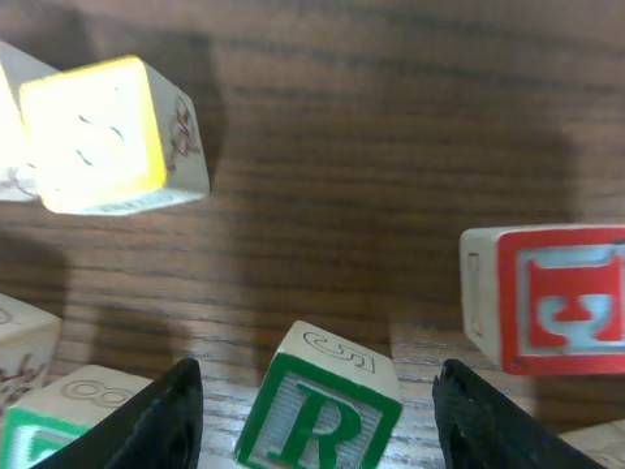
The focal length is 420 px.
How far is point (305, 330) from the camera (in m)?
0.115
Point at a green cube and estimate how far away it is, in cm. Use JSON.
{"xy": [322, 418], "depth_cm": 9.1}
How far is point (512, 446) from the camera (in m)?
0.061
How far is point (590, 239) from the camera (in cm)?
8.6
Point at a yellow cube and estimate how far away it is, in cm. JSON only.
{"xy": [108, 115], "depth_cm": 9.4}
